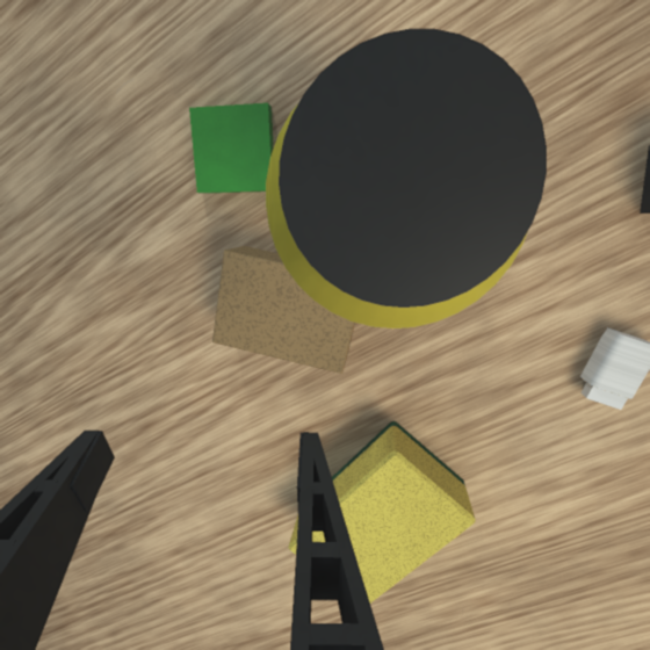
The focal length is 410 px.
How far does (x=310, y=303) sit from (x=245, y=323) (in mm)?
40

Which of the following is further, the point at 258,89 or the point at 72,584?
the point at 72,584

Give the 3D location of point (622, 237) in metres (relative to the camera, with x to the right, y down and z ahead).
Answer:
(0.165, -0.049, 0.227)

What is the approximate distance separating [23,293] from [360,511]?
274 millimetres

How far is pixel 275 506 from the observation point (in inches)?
12.04

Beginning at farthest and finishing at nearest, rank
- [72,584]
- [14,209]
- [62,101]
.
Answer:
[72,584], [14,209], [62,101]

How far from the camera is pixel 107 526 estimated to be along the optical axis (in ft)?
1.096

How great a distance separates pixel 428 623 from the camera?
1.027 ft

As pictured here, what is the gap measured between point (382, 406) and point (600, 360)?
5.10 inches

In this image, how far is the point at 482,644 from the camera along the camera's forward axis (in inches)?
12.24

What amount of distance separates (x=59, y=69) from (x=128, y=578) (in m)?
0.380

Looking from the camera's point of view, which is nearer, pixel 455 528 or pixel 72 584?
pixel 455 528

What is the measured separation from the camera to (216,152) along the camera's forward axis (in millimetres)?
239

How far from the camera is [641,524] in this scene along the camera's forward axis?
0.268 m

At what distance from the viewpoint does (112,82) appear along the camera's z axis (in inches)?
9.65

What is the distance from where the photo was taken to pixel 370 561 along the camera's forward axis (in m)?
0.258

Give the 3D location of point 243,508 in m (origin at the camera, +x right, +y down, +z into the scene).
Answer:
(-0.062, 0.139, 0.310)
